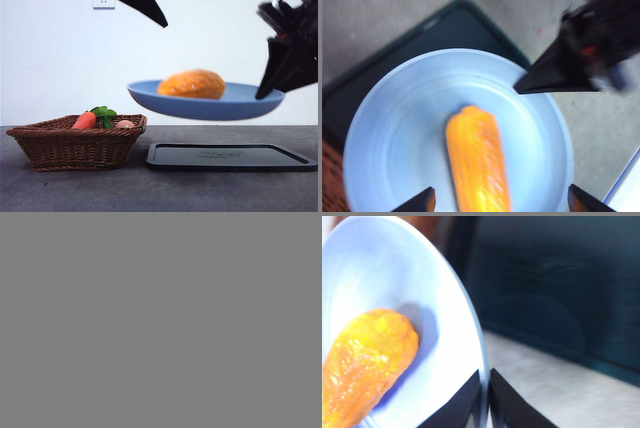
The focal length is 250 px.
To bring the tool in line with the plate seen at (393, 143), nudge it left.
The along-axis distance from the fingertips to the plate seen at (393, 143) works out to 12.0 centimetres.
